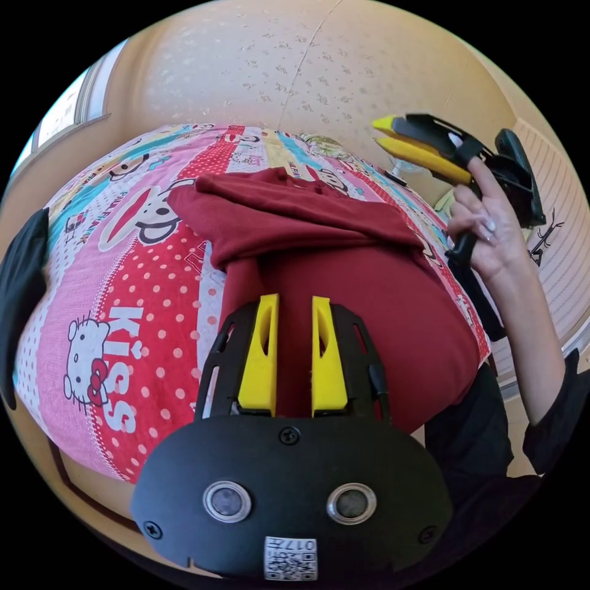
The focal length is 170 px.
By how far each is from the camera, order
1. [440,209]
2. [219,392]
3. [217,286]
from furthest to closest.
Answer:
[440,209], [217,286], [219,392]

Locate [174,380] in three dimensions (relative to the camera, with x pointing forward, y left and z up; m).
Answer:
(0.106, 0.094, -0.062)

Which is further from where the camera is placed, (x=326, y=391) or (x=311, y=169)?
(x=311, y=169)

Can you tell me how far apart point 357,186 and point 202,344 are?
75.6cm

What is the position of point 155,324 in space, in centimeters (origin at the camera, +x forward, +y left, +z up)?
(12.1, 12.4, -2.1)

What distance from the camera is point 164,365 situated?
0.108 m

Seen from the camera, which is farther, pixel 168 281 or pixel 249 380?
pixel 168 281

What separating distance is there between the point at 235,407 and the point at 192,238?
21.6 centimetres

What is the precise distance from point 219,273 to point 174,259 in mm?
60

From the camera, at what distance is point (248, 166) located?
386 millimetres

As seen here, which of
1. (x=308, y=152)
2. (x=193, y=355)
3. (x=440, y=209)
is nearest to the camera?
(x=193, y=355)

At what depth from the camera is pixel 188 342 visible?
0.412 ft

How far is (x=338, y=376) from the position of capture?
7.2 centimetres

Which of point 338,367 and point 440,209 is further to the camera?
point 440,209

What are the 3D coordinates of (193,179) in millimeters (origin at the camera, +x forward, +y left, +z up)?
(281, 224, 261)

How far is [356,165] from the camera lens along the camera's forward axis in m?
0.885

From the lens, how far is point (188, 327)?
0.434 feet

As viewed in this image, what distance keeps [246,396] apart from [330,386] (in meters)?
0.036

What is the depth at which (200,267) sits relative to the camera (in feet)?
0.574

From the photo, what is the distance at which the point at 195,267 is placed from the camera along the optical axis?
0.565 ft

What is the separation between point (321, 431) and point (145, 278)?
0.205m

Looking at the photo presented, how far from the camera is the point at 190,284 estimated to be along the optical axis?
0.519 feet

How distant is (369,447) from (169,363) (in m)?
0.143
